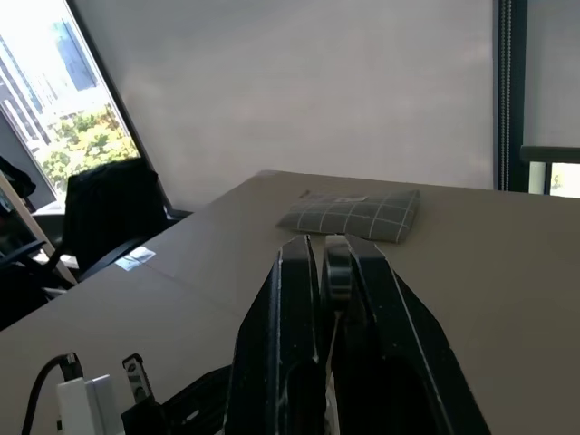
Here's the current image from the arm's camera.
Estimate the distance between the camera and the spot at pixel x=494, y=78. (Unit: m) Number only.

0.644

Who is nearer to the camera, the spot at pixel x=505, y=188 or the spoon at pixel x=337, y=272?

spoon at pixel x=337, y=272

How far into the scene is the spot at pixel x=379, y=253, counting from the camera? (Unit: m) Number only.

0.082

